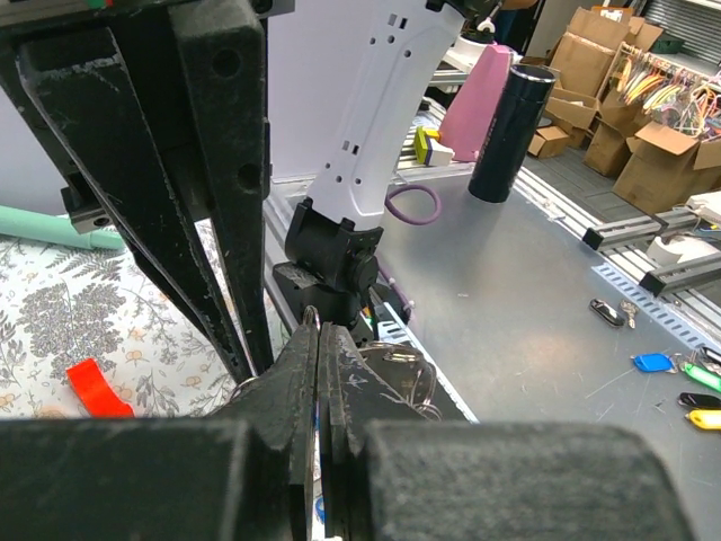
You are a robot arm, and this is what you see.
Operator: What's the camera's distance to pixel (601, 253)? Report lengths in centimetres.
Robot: 77.3
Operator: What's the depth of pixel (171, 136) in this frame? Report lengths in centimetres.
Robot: 12.6
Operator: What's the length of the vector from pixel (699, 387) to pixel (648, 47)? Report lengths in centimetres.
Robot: 367.7
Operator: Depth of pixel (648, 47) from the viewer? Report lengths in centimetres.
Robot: 344.6
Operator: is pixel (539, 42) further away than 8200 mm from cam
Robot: No
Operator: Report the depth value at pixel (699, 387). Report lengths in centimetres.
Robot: 57.9
